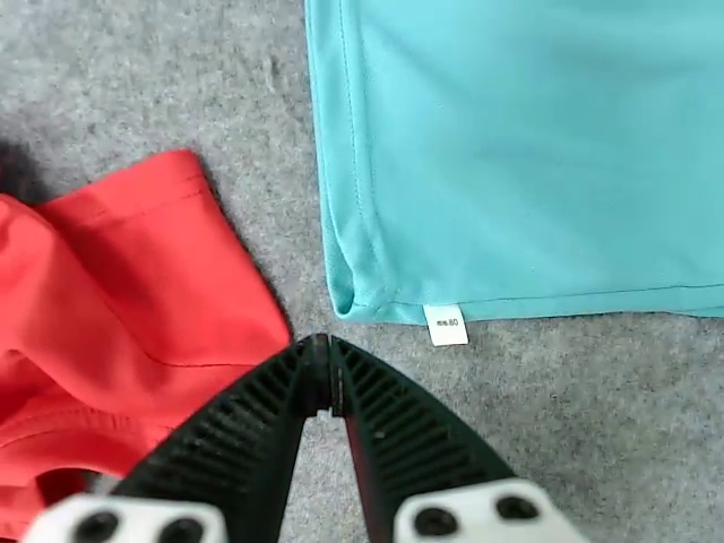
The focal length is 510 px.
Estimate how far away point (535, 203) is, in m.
0.211
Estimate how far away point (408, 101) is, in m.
0.206
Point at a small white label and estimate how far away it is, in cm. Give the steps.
Pixel: (449, 324)
Opposite edges: (441, 306), (451, 344)
Apparent size = √((451 − 441)² + (344 − 306)²) = 39 px
Physical size ≈ 1.7 cm
Distance from the camera = focal length × physical size / apparent size = 510 × 1.7 / 39 = 22.2 cm
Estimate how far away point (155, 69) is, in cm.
20.5
